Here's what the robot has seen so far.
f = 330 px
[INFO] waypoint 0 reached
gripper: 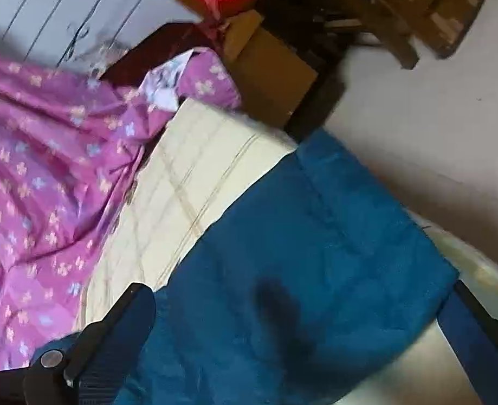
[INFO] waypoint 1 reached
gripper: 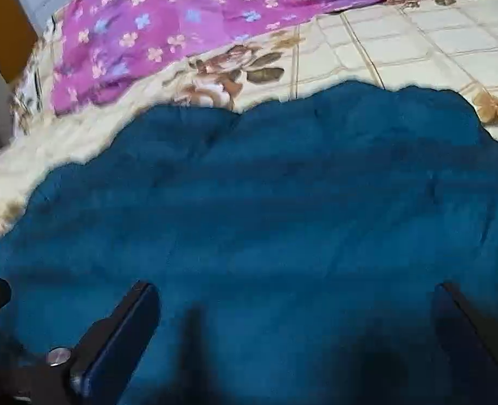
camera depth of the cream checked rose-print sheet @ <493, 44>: 12.9 inches
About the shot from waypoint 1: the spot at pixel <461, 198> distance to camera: 5.3 inches
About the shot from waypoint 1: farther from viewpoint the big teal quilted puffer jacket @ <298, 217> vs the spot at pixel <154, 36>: the spot at pixel <154, 36>
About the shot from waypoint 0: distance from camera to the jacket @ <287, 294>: 6.2 inches
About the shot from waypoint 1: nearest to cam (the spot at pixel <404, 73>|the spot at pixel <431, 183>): the spot at pixel <431, 183>
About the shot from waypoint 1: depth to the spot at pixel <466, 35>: 14.3 inches
